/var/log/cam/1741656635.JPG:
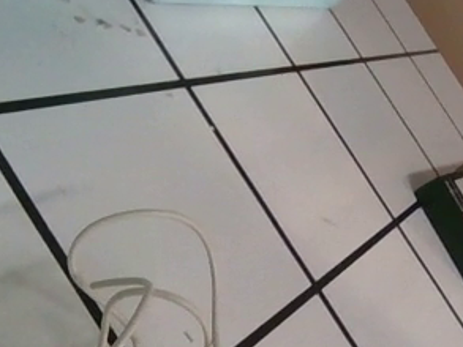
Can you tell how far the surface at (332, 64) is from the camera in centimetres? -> Seen from the camera, the surface at (332, 64) lies at a depth of 38.6 centimeters.
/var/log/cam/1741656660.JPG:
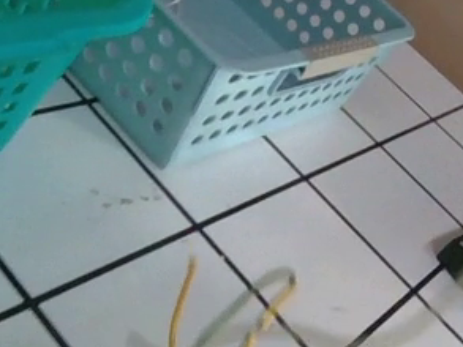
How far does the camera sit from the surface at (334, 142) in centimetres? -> The surface at (334, 142) lies at roughly 45.1 centimeters from the camera.
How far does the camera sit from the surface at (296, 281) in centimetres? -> The surface at (296, 281) lies at roughly 33.6 centimeters from the camera.
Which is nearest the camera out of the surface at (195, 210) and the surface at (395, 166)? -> Between the surface at (195, 210) and the surface at (395, 166), the one closer to the camera is the surface at (195, 210).
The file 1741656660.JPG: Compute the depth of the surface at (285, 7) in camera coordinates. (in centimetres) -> The depth of the surface at (285, 7) is 49.8 centimeters.
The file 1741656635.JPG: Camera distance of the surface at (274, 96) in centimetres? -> The surface at (274, 96) lies at roughly 31.2 centimeters from the camera.
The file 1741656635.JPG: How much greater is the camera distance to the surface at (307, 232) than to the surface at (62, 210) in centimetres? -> The camera's distance to the surface at (307, 232) is greater than its distance to the surface at (62, 210) by 8.1 centimeters.
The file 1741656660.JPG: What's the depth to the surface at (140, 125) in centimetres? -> The surface at (140, 125) appears at a camera distance of 34.9 centimeters.
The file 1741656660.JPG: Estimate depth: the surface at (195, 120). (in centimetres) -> The camera depth at the surface at (195, 120) is 32.6 centimeters.
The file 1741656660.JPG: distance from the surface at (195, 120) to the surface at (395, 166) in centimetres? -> The surface at (195, 120) and the surface at (395, 166) are 19.9 centimeters apart.
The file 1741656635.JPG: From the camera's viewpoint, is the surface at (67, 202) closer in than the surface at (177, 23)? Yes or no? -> yes
